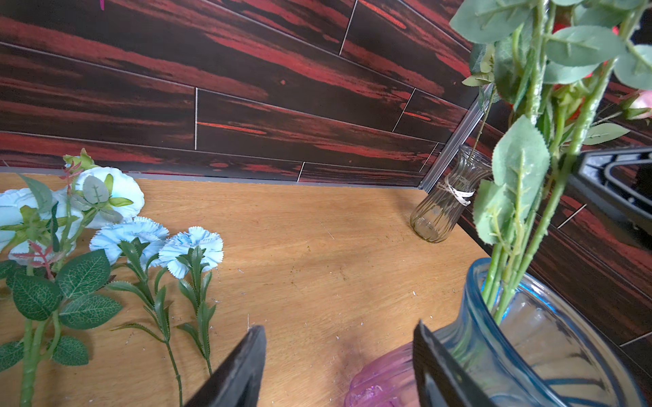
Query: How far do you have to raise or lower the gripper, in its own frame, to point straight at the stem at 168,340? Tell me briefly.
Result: You'd move 13.4 cm down.
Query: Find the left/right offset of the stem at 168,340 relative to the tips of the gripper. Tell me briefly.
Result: 17.2 cm to the left or so.
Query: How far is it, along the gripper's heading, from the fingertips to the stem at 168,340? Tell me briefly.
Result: 8.9 cm forward.
